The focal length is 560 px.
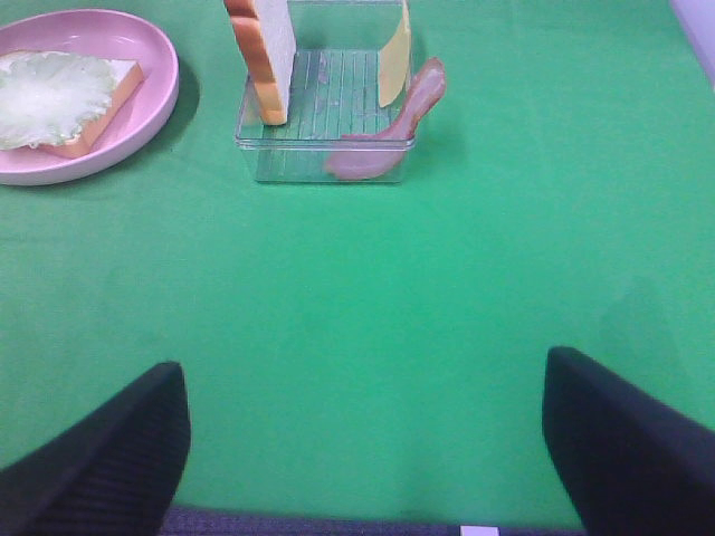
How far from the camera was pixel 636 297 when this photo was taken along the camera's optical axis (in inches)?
14.53

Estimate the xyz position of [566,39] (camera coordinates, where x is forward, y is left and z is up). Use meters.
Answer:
(0.533, -0.198, 0.197)

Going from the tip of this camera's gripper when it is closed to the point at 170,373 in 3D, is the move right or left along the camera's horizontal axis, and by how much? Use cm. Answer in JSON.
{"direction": "left", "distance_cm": 3.7}

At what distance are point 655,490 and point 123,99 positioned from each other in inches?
19.46

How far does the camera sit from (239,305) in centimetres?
37.0

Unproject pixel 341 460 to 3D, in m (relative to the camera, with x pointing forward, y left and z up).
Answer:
(0.312, 0.009, -0.118)

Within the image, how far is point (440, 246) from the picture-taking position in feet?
1.297

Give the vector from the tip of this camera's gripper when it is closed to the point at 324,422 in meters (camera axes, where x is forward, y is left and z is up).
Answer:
(0.204, 0.019, -0.070)

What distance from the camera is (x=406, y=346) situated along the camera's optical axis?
35.1cm

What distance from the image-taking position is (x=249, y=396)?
0.334 metres

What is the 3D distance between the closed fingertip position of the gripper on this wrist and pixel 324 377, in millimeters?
226

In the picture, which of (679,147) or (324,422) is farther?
(679,147)

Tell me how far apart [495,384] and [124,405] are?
27.5cm

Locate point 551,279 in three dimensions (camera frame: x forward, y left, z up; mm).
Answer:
(378, -131, -21)

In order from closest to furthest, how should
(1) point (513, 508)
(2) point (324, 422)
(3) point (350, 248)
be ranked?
(1) point (513, 508), (2) point (324, 422), (3) point (350, 248)

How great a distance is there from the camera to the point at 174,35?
54.7cm

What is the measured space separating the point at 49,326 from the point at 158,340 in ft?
0.238

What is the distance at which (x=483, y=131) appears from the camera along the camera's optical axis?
46.4 cm

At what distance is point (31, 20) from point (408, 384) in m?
0.476

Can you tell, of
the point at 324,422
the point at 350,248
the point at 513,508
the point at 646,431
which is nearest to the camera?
the point at 646,431

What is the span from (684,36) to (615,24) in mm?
63

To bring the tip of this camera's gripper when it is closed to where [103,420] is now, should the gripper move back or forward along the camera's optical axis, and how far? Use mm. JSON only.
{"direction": "back", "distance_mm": 29}

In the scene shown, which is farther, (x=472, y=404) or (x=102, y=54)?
(x=102, y=54)

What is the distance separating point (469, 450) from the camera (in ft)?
1.031

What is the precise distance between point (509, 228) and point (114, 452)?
35.2cm

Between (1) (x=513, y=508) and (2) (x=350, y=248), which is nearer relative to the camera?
(1) (x=513, y=508)

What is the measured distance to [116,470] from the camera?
0.088m
